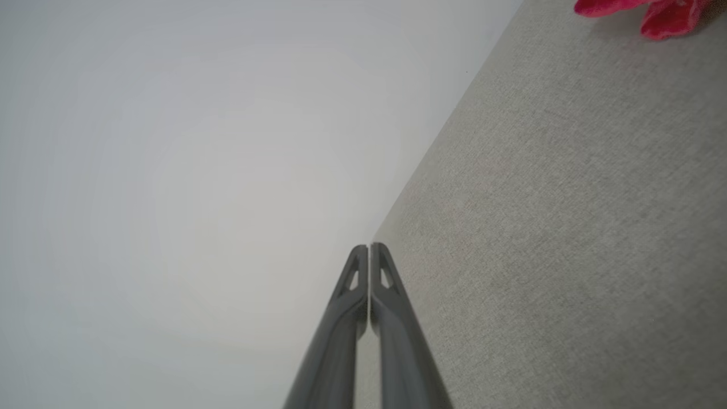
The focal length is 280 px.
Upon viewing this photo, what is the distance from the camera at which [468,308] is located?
211 mm

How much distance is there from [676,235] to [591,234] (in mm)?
35

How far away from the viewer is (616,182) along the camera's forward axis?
145 mm

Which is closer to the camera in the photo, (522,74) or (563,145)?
(563,145)

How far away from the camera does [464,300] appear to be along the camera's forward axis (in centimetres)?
21.7

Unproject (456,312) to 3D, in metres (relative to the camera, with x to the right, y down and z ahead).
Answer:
(0.073, 0.085, 0.220)

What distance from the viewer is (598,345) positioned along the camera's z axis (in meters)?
0.132

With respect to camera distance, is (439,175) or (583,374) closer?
(583,374)

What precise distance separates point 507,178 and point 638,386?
5.72 inches

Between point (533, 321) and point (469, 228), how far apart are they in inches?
3.57

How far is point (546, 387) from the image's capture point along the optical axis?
0.147 m

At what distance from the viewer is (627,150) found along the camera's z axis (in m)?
0.145

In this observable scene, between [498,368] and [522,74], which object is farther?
[522,74]

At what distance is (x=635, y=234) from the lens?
0.431 feet

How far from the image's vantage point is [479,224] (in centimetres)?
23.1

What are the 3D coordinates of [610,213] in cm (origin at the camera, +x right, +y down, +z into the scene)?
(12.9, 0.5, 14.4)

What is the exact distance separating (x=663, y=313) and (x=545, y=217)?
0.076 m
